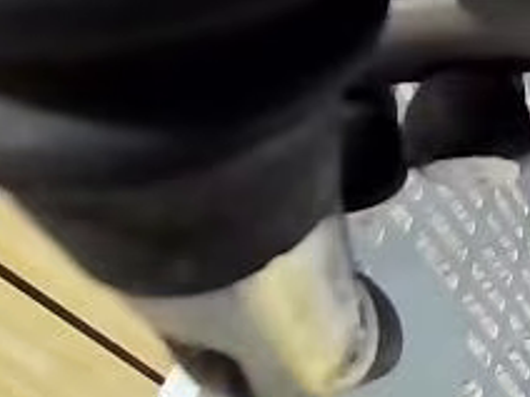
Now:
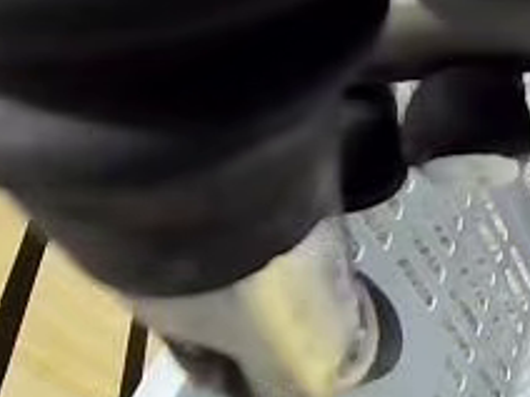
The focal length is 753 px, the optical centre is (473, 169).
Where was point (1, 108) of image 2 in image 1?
on the gripper
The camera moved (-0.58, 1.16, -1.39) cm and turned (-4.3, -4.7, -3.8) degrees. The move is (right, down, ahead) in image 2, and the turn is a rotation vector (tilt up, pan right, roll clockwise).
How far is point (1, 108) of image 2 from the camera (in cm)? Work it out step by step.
Match in image 1: it moves with the camera, so can't triangulate
Depth ≈ 5.8 cm
